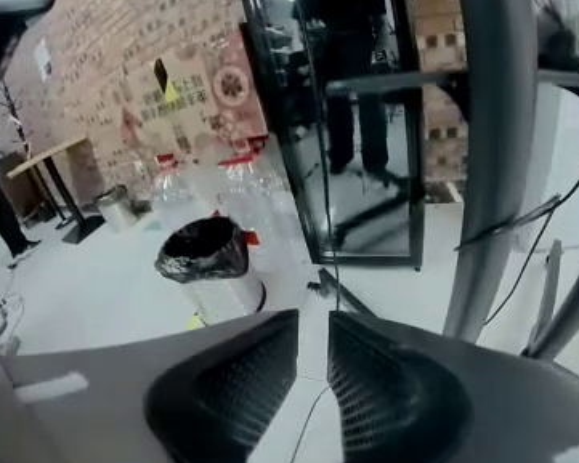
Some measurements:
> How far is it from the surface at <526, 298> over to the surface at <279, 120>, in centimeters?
They're about 83.1 centimeters apart.
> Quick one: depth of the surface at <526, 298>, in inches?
Maybe 18.8 inches.
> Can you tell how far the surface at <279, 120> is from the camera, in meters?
Looks like 0.577 meters.
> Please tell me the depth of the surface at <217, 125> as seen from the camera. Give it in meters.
I'd say 0.618 meters.
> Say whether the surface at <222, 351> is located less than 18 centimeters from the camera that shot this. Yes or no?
Yes
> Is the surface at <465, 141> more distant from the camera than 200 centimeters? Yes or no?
No
